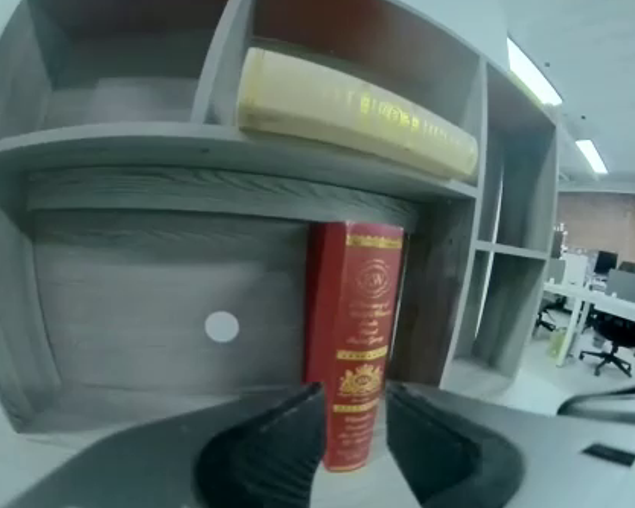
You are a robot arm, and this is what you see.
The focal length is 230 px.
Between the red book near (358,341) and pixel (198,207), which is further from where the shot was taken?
Pixel (198,207)

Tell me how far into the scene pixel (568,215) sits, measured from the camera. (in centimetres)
270.3 cm

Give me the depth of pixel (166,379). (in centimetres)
31.0 cm

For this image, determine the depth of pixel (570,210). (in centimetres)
267.3 cm

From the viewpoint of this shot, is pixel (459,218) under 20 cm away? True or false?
False

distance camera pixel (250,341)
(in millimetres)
338 mm

